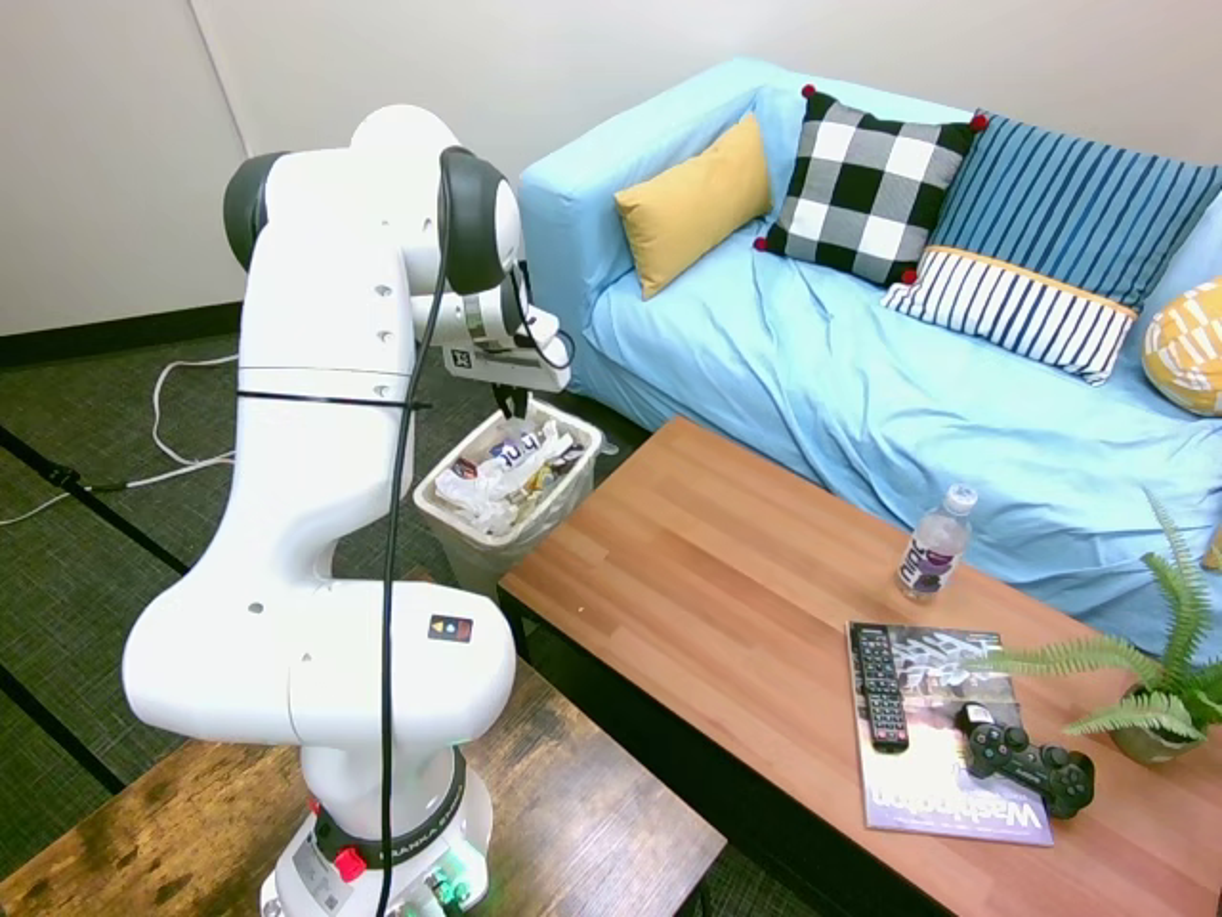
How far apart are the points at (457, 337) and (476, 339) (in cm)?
2.4
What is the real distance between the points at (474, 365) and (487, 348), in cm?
7.7
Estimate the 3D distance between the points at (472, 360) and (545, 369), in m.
0.12
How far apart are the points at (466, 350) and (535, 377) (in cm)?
11.6
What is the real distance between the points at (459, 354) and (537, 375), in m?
0.13
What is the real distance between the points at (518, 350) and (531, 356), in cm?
2.1
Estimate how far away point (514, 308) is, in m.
0.93
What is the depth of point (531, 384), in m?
1.11
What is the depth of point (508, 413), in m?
1.19
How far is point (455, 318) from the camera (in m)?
0.93
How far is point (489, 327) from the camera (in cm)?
94.0
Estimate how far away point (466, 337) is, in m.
0.95
